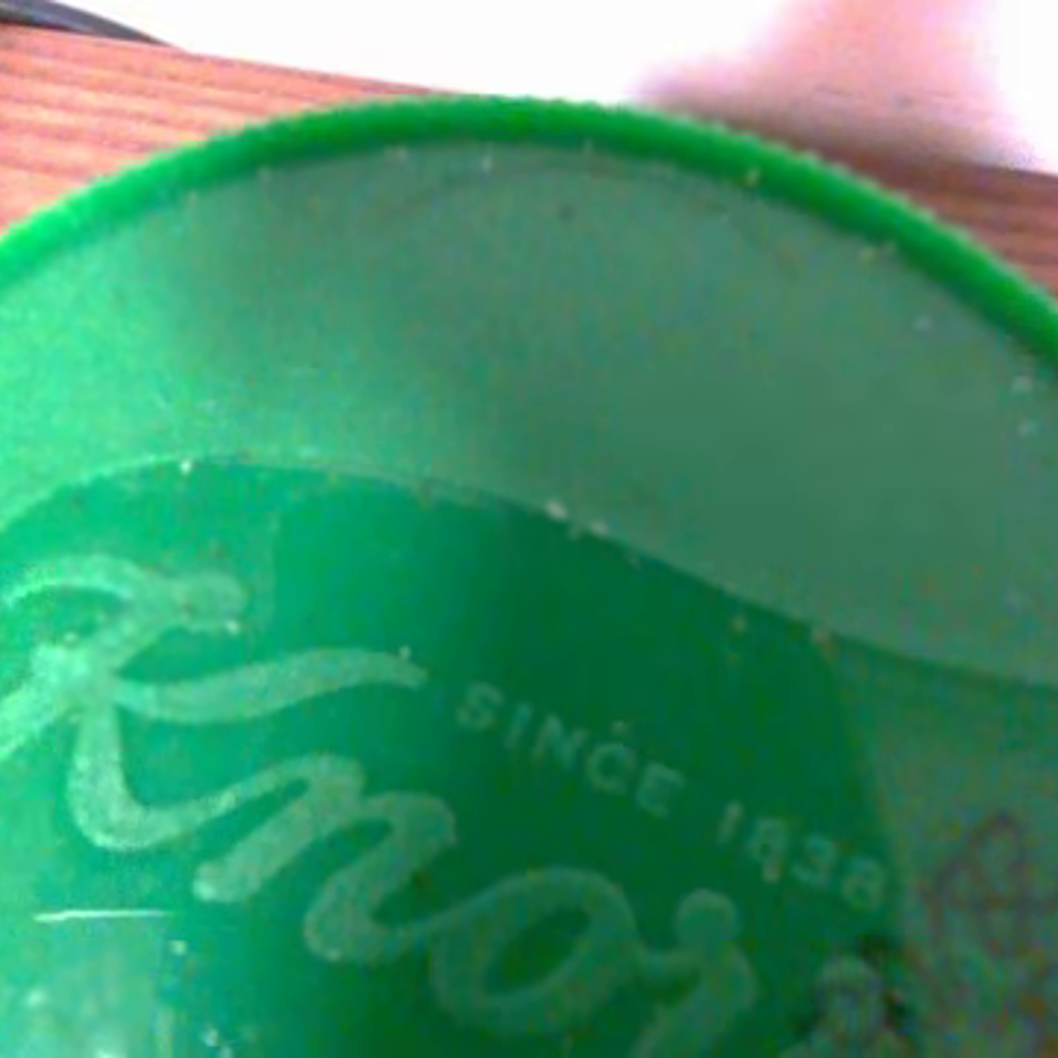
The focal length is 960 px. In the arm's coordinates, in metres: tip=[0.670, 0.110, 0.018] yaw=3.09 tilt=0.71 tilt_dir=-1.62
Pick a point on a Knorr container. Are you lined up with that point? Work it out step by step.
Knorr container: at (462, 648)
Going straight down, the gripper lands at: (421, 875)
Error right in the image ≈ 0.002 m
Error up in the image ≈ 0.012 m
Image right, in the arm's axes = (cos(yaw), sin(yaw)) = (cos(3.09), sin(3.09)) = (-0.999, 0.052)
Image up, in the arm's axes = (-sin(yaw), cos(yaw)) = (-0.052, -0.999)
Move = error right * image right + error up * image up = 0.002 * (-0.999, 0.052) + 0.012 * (-0.052, -0.999) = (-0.003, -0.012) m
Target = tip + move = (0.670, 0.110) + (-0.003, -0.012) = (0.667, 0.098) m
Length of the move = sqrt((-0.003)^2 + (-0.012)^2) = 0.012 m
Lined up (within 0.02 m)? 0.012 < 0.02, so yes
